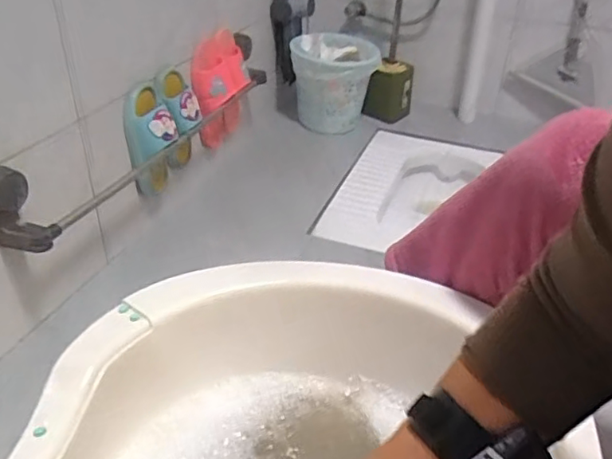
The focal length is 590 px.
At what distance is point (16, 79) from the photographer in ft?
3.496

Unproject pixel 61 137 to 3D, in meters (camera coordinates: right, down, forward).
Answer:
(-0.354, -0.134, 0.872)

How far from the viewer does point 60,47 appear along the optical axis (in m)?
1.120

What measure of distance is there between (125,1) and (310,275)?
0.787 metres

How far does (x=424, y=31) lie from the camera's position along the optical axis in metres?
1.629

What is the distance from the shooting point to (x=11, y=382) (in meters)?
0.839

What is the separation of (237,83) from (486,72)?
76.4 centimetres

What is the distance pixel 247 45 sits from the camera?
137.2cm

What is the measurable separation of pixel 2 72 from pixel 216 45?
418 mm

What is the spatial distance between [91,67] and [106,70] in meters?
0.042

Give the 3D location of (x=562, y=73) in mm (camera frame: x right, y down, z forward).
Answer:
(697, -423, 1570)

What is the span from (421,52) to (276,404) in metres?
1.226

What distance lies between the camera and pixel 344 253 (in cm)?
117.7

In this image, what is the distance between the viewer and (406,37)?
1.631m

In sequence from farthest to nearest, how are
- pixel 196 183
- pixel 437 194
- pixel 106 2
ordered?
pixel 437 194
pixel 196 183
pixel 106 2

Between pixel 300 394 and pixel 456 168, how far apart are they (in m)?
0.991

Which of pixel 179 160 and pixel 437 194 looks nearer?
pixel 179 160

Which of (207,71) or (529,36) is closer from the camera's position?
(207,71)

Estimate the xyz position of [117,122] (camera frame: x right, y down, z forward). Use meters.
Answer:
(-0.309, -0.176, 0.982)

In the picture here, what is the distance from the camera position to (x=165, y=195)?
1179 mm

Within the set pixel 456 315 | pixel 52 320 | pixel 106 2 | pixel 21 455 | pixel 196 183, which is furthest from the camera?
pixel 196 183

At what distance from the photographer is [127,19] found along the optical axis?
1.234 meters

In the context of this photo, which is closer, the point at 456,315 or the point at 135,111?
the point at 456,315
